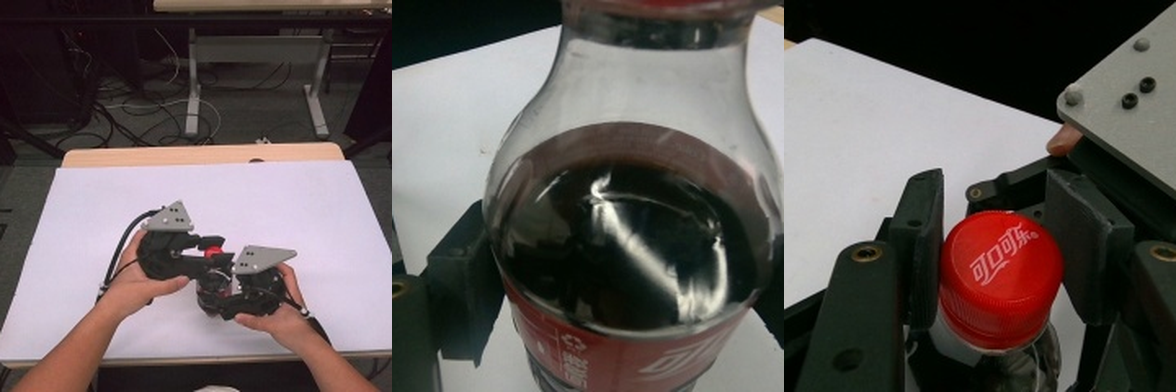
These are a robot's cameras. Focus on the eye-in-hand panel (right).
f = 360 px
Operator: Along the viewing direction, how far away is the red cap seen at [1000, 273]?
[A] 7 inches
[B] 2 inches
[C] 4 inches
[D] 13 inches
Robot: C
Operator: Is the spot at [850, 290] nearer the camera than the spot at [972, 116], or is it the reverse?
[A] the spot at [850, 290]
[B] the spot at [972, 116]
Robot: A
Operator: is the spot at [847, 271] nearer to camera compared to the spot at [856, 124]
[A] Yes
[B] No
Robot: A
